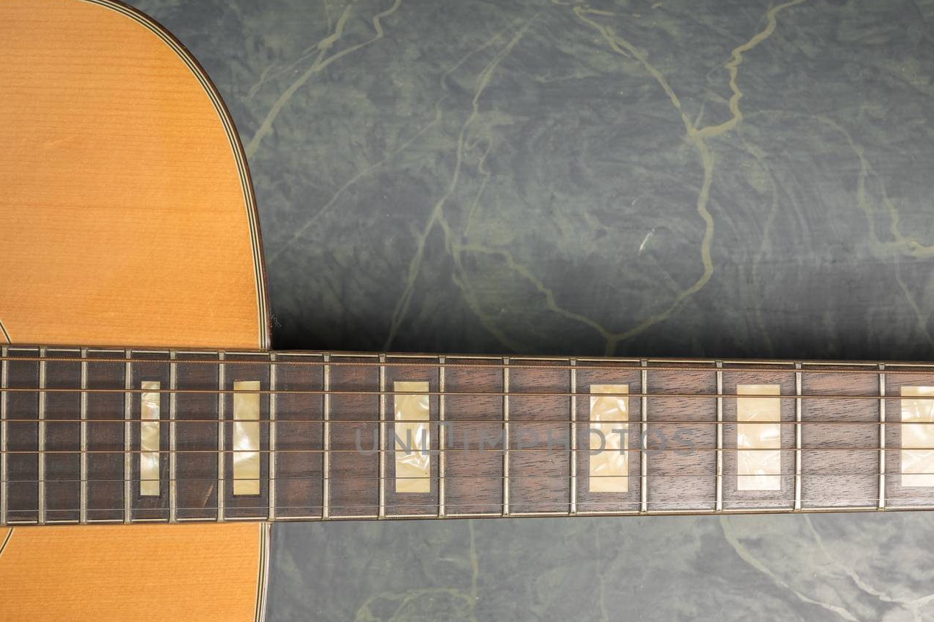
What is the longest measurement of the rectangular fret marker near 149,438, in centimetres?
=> 3.6 centimetres
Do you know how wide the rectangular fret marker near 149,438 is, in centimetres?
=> 0.6 centimetres
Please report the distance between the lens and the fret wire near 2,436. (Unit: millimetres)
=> 277 millimetres
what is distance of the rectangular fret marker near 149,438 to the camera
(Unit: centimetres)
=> 27.9 centimetres
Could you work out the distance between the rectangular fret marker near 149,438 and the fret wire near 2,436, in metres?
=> 0.045 metres
